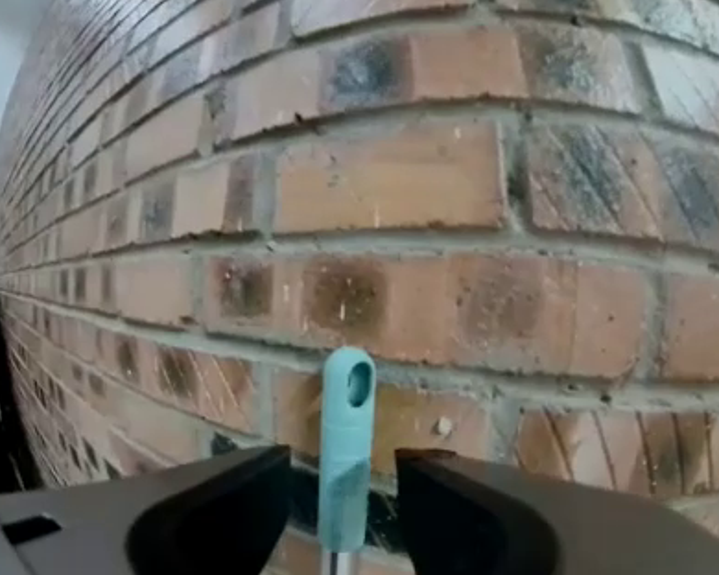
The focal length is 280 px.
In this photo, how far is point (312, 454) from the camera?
0.14 meters

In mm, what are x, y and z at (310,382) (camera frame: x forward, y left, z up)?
(136, 25, -49)

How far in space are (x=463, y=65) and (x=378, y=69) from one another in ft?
0.14

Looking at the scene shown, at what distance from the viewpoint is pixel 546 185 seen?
0.10m

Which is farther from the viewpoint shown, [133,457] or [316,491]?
[133,457]

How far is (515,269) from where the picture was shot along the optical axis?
0.11m

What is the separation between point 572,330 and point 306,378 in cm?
12.5

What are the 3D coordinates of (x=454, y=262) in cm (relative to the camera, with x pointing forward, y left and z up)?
(11.5, -4.0, 1.1)

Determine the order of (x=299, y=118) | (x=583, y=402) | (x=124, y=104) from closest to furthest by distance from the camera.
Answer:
(x=583, y=402), (x=299, y=118), (x=124, y=104)

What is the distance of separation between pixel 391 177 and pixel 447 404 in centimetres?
10.5

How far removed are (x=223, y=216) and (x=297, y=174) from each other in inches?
2.09

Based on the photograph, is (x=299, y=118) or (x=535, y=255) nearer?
(x=535, y=255)

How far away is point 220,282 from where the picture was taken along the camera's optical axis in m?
0.15

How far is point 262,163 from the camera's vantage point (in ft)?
0.47

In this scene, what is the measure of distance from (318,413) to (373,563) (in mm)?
109

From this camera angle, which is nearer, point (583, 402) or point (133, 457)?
point (583, 402)

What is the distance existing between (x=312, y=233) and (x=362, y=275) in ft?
0.11

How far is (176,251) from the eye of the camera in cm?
16.9

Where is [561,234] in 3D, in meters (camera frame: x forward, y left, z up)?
(0.102, -0.083, 0.023)

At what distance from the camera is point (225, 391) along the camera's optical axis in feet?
0.51

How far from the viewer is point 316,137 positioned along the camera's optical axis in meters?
0.13

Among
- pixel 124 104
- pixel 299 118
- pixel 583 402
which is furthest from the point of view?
pixel 124 104

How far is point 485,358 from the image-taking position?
0.363 ft
